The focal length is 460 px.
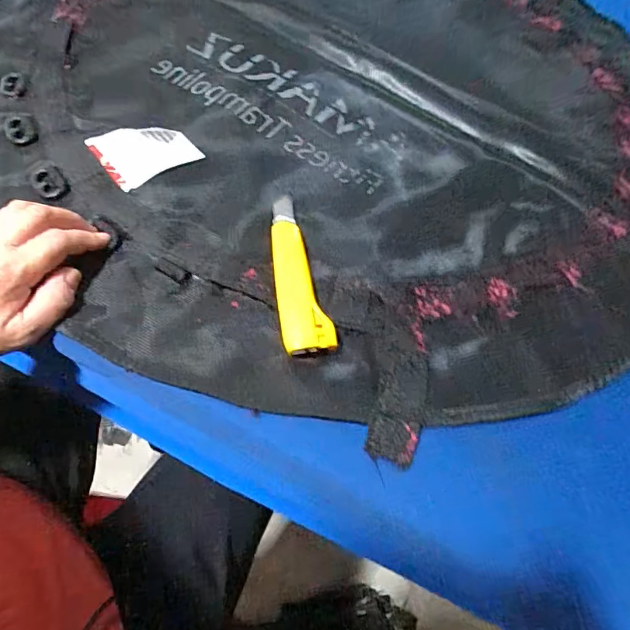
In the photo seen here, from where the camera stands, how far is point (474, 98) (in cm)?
59.7

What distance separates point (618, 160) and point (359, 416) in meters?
0.465

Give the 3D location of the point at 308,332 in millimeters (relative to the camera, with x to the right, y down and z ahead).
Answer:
(-5, 14, 359)

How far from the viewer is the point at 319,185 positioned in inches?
18.32

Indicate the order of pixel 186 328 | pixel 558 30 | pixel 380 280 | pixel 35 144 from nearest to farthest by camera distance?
pixel 186 328 < pixel 380 280 < pixel 35 144 < pixel 558 30

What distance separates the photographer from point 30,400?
487 mm

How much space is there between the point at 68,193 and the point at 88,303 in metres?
0.121

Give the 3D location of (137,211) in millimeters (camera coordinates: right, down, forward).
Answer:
(-165, -97, 426)

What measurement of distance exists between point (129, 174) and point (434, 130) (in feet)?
1.118

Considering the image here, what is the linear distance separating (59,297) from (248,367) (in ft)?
0.521

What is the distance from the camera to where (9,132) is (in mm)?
462

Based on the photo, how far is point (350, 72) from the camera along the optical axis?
57.2cm

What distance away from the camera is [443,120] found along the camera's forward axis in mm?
551

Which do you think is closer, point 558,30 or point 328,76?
point 328,76

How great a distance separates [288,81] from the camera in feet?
1.757

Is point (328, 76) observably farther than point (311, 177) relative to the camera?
Yes

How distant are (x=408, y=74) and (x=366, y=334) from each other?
1.333ft

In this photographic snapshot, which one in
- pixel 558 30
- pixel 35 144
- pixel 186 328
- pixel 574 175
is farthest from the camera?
pixel 558 30

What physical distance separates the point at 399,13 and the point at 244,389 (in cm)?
70.4

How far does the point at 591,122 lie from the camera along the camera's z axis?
0.585m

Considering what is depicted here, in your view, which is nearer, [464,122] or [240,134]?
[240,134]

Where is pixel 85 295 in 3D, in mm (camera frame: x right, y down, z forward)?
(-187, -16, 372)

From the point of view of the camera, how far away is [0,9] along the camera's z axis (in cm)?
59.5
